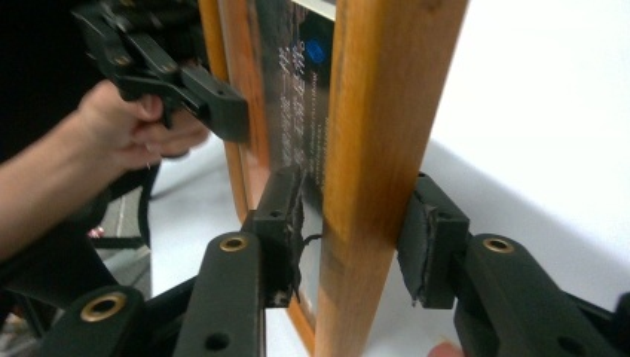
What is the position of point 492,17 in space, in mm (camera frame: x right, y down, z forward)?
(187, -169, 336)

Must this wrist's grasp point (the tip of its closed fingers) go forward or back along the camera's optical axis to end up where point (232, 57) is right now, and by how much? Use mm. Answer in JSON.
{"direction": "forward", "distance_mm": 56}

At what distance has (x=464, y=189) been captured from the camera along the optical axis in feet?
0.668

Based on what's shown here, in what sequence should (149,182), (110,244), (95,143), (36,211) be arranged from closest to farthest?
(95,143) < (36,211) < (149,182) < (110,244)

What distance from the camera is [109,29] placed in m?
0.182

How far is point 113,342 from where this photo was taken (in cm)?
4.7

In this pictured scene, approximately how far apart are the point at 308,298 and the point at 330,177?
8.0cm

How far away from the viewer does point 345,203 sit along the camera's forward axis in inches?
2.94

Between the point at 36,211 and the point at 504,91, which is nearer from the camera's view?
the point at 504,91

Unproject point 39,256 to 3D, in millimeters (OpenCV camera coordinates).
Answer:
(-287, 82, 335)

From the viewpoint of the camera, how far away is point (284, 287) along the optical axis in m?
0.077

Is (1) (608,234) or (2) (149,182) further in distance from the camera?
(2) (149,182)

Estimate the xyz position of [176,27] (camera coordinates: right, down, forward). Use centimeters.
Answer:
(-8.6, -9.3, 19.9)

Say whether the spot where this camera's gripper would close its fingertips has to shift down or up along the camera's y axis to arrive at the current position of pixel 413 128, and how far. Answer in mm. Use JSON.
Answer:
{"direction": "up", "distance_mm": 17}

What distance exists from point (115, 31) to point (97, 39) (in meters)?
0.011

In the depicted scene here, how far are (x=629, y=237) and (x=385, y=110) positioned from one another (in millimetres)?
165

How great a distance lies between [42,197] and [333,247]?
0.995 feet

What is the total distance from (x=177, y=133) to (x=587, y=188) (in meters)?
0.262

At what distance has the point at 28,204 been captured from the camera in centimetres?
27.4

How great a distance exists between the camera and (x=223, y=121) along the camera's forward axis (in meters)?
0.157

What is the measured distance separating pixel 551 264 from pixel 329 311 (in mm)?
125

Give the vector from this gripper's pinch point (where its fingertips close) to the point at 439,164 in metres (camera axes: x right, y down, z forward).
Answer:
(0.078, -0.016, 0.113)

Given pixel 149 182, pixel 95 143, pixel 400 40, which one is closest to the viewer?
pixel 400 40

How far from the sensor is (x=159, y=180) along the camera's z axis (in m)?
0.363

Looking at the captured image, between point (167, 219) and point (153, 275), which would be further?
point (167, 219)

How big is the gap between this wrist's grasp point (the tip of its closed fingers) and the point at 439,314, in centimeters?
9.4

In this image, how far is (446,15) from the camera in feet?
0.191
